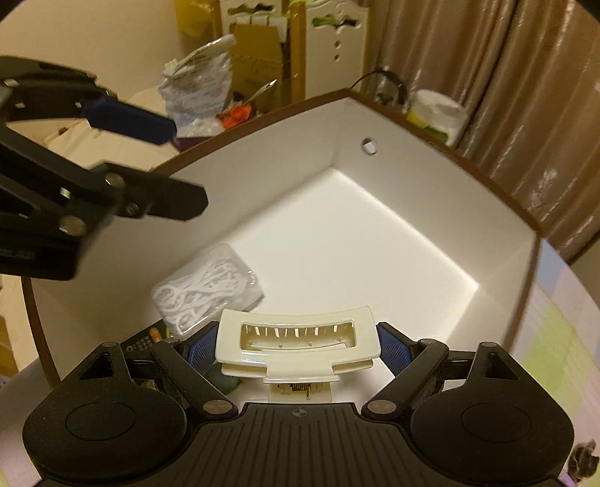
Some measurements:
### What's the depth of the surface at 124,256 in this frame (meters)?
Looks like 0.195 m.

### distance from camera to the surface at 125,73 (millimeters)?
Roughly 918 mm.

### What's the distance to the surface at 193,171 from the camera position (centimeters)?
Depth: 19.7 cm.

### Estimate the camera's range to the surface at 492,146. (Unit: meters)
About 1.006 m from the camera.

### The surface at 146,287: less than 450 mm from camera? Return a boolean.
true

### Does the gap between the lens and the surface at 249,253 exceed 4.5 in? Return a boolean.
true

